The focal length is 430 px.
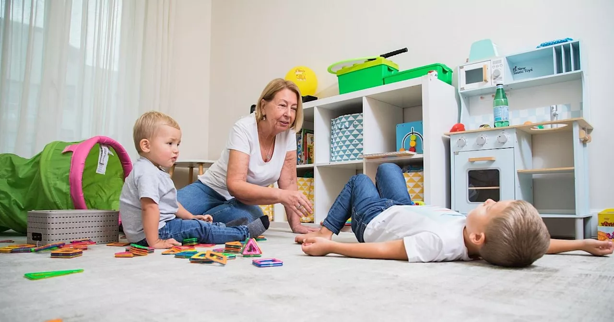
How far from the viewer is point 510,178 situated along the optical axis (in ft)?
7.02

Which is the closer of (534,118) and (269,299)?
(269,299)

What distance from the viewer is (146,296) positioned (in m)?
0.84

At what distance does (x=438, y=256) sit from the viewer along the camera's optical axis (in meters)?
1.27

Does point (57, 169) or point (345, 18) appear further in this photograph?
point (345, 18)

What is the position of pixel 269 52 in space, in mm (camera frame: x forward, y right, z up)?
(3938, -348, 1004)

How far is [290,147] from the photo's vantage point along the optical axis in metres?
2.27

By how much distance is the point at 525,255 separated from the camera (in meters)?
1.12

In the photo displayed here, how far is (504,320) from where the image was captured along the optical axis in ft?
2.19

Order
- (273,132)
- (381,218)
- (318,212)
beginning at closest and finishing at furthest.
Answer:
(381,218) < (273,132) < (318,212)

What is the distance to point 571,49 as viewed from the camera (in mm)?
2115

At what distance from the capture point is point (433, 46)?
2.78m

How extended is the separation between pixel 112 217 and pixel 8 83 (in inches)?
75.0

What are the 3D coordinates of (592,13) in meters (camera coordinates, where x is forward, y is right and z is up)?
(2.21, 1.48, 0.76)

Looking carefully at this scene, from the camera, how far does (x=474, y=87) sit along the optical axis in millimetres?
2480

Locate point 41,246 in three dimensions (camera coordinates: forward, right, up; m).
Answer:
(1.67, -1.04, -0.34)

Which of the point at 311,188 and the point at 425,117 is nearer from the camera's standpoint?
the point at 425,117

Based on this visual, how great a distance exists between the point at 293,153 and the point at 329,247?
0.98 meters

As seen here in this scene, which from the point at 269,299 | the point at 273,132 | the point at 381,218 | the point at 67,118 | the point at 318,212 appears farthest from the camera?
the point at 67,118

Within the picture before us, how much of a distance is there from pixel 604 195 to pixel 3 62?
3.92 m

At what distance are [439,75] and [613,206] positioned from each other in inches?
43.6

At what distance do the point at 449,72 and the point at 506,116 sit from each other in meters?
0.49

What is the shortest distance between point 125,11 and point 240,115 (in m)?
1.35
